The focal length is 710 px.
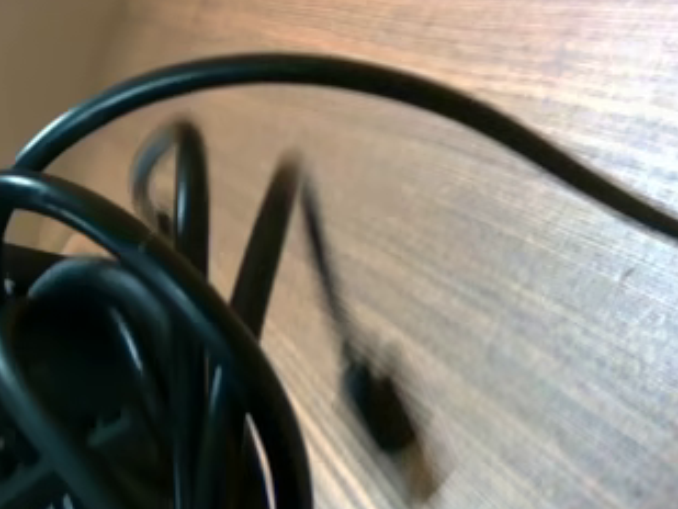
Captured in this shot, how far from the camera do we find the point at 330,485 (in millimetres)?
267

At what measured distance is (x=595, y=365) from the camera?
0.649ft

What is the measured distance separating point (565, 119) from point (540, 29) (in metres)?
0.039

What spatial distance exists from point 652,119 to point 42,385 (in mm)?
179

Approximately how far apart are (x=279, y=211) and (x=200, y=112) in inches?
6.16

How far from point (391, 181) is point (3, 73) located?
57.7 cm

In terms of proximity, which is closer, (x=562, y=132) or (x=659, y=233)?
(x=659, y=233)

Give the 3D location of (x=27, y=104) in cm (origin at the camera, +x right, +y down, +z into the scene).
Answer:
(-33.1, -16.0, 72.9)

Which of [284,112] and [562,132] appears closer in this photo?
[562,132]

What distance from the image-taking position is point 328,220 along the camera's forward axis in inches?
12.58

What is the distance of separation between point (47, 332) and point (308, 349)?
0.698 feet

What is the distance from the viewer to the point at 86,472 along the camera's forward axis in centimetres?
7.8

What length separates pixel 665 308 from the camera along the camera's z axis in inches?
7.40

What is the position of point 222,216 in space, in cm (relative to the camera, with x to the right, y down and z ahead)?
(-6.7, -2.2, 40.5)

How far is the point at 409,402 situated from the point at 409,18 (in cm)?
16.5

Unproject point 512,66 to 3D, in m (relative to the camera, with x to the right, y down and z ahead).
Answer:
(0.058, -0.064, 0.256)

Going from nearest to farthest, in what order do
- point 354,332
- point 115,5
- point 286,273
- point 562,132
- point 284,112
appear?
point 562,132 < point 354,332 < point 286,273 < point 284,112 < point 115,5

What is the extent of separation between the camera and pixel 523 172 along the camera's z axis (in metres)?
0.239

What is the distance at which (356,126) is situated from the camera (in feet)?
1.055

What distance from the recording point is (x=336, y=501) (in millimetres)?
262

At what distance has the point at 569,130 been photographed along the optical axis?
0.749 feet

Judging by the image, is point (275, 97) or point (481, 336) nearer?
point (481, 336)

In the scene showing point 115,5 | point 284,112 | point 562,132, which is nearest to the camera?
point 562,132
